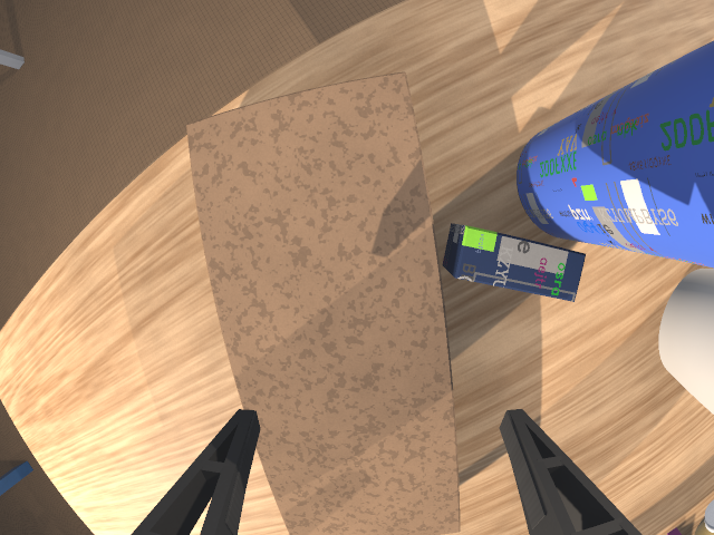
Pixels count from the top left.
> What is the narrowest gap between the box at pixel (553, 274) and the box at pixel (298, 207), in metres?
0.005
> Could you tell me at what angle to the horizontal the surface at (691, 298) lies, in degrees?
83
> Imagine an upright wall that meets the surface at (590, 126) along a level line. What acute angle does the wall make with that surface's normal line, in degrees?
90
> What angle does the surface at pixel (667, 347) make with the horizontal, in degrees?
82
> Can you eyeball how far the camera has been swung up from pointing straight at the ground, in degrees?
10
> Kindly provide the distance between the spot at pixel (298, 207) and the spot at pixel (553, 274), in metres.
0.098
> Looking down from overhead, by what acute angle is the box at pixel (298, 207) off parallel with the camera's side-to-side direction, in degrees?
81
